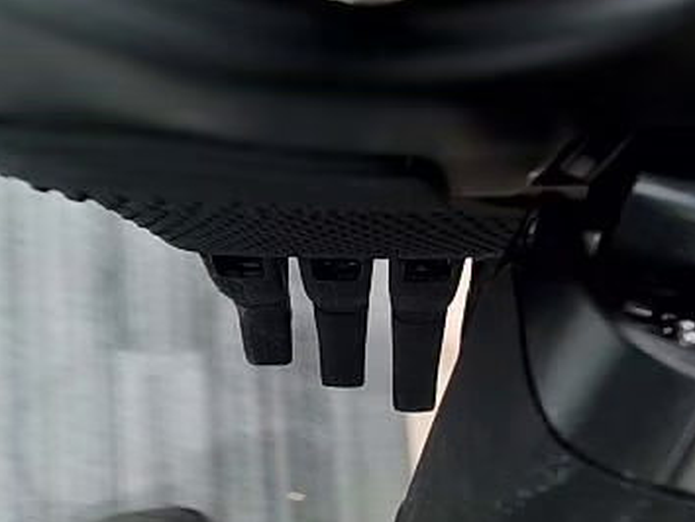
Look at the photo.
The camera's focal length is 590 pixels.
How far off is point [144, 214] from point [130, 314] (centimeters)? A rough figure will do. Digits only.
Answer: 57
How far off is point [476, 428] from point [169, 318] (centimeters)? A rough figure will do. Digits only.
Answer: 59
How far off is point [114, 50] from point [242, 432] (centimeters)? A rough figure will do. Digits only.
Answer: 59
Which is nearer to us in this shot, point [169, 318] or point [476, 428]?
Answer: point [476, 428]
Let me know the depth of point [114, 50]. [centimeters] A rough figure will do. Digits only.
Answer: 5
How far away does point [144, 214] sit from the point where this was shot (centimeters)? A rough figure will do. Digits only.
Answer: 8
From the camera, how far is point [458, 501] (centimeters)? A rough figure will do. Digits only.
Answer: 6
